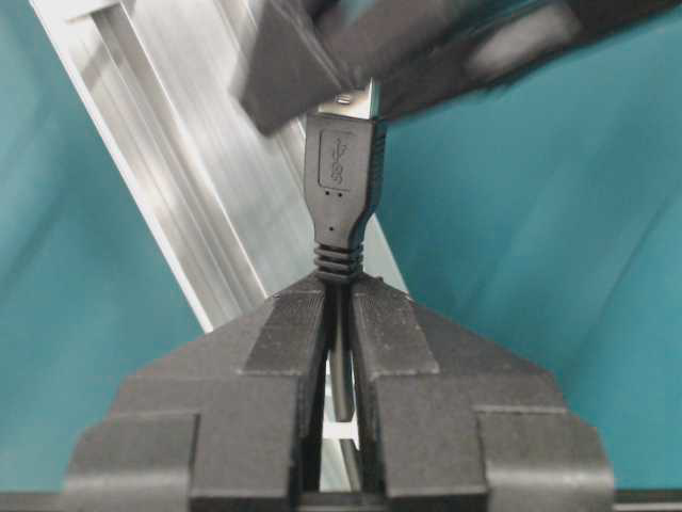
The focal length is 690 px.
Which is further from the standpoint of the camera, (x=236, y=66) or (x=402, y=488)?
(x=236, y=66)

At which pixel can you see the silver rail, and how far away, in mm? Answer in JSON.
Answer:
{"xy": [204, 172], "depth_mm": 188}

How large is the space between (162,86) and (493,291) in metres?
0.14

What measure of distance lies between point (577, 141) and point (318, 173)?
14.0 cm

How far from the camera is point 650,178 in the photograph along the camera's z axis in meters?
0.26

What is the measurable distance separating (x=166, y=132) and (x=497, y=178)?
11.7cm

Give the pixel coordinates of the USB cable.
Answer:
(341, 204)

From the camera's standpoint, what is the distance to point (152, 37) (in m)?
0.18

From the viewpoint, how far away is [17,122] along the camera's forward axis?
0.624 feet

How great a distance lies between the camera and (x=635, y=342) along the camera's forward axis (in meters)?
0.28

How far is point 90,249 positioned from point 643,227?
0.20 m

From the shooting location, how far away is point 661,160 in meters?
0.26

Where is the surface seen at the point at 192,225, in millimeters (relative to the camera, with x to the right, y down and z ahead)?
(-39, -11, 186)

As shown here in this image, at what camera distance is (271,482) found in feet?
0.22

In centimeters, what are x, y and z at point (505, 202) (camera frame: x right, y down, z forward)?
(6.0, -2.3, 24.5)

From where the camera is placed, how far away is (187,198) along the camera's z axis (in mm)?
186

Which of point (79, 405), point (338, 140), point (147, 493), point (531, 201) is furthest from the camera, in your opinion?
point (531, 201)

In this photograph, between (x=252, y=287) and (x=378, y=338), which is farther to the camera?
(x=252, y=287)

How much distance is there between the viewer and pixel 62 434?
210 mm
